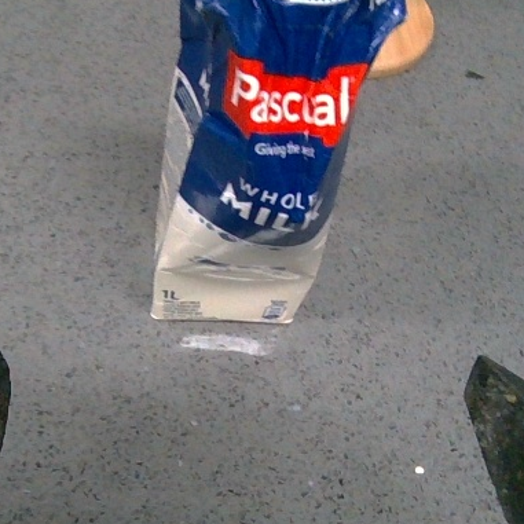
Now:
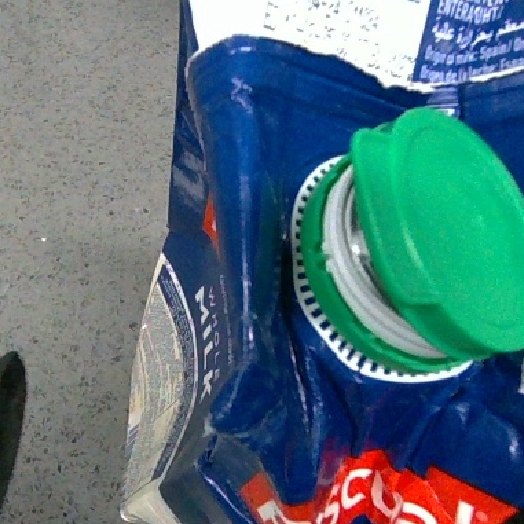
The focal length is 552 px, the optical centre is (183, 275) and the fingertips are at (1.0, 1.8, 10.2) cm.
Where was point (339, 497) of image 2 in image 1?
[281, 104]
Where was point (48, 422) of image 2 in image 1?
[91, 254]
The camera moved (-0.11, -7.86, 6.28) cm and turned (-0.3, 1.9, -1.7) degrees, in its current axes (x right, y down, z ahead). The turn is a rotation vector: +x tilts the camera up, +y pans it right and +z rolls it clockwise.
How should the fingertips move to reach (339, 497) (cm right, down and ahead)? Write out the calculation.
Match in image 1: (281, 104)
Lens distortion: small
With the camera's turn undone = (281, 104) rotated by (0.3, -1.9, 1.7) degrees = (267, 104)
Disparity in y = 104 − 497 = -393 px
Pixels from centre = 104 − 275 = -171 px
Depth = (focal length × move down − pixels from centre × move ahead) ÷ disparity = (552 × (-7.86) − (-171) × 6.28) ÷ (-393) = (-4338.72 − (-1073.88)) ÷ (-393) = -3264.84 ÷ (-393) = 8.3 cm
Right of the camera = (x − centre x) × depth ÷ focal length = (339 − 183) × 8.3 ÷ 552 = 2.3 cm
Down from the camera = (y − centre y) × depth ÷ focal length = (497 − 275) × 8.3 ÷ 552 = 3.3 cm
Offset = (right, down, depth) − fingertips = (2.3, 3.3, 8.3) − (1.0, 1.8, 10.2) = (1.3, 1.5, -1.9) cm
If I closed now, would that point be between the fingertips? yes
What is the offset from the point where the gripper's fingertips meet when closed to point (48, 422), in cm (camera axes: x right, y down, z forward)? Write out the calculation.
Match in image 1: (91, 254)
Lens distortion: small
With the camera's turn undone = (91, 254) rotated by (0.3, -1.9, 1.7) degrees = (73, 248)
Disparity in y = 248 − 422 = -174 px
Pixels from centre = 248 − 275 = -27 px
Depth = (focal length × move down − pixels from centre × move ahead) ÷ disparity = (552 × (-7.86) − (-27) × 6.28) ÷ (-174) = (-4338.72 − (-169.56)) ÷ (-174) = -4169.16 ÷ (-174) = 24.0 cm
Right of the camera = (x − centre x) × depth ÷ focal length = (48 − 183) × 24.0 ÷ 552 = -5.9 cm
Down from the camera = (y − centre y) × depth ÷ focal length = (422 − 275) × 24.0 ÷ 552 = 6.4 cm
Offset = (right, down, depth) − fingertips = (-5.9, 6.4, 24.0) − (1.0, 1.8, 10.2) = (-6.9, 4.6, 13.8) cm
If I closed now, would that point be between the fingertips? no
